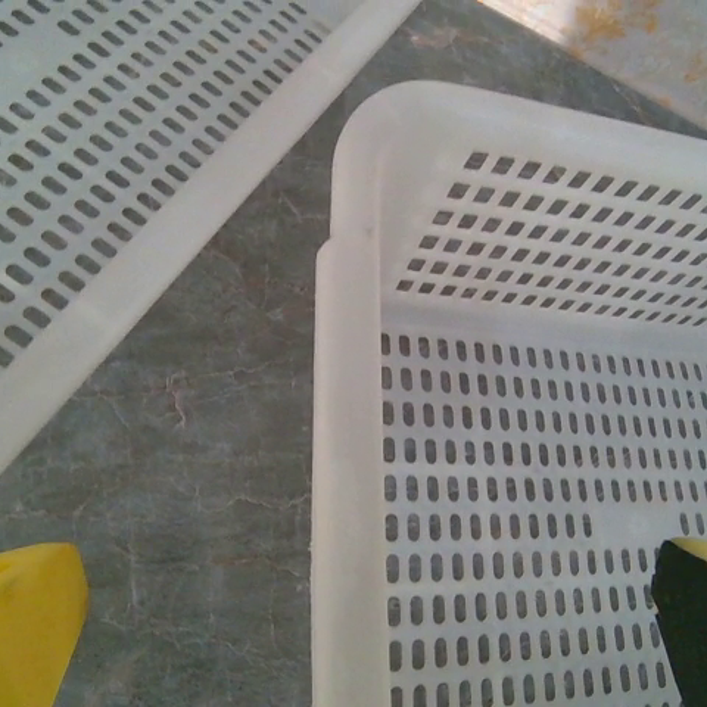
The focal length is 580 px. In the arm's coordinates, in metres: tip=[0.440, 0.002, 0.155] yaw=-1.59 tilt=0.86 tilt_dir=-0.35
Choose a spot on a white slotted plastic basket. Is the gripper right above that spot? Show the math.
White slotted plastic basket: pixel (81, 140)
Going straight down, the gripper lands at: (305, 567)
Gap right in the image ≈ -0.078 m
Gap up in the image ≈ 0.169 m
Image right, in the arm's axes = (cos(yaw), sin(yaw)) = (cos(-1.59), sin(-1.59)) = (-0.019, -1.000)
Image up, in the arm's axes = (-sin(yaw), cos(yaw)) = (1.000, -0.019)
Move = gap right × image right + gap up × image up = -0.078 × (-0.019, -1.000) + 0.169 × (1.000, -0.019) = (0.170, 0.075) m
Goal = tip + move = (0.440, 0.002) + (0.170, 0.075) = (0.610, 0.077) m
Distance to move = √(0.170² + 0.075²) = 0.186 m
Lined up (within 0.02 m)? 0.186 ≥ 0.02, so no
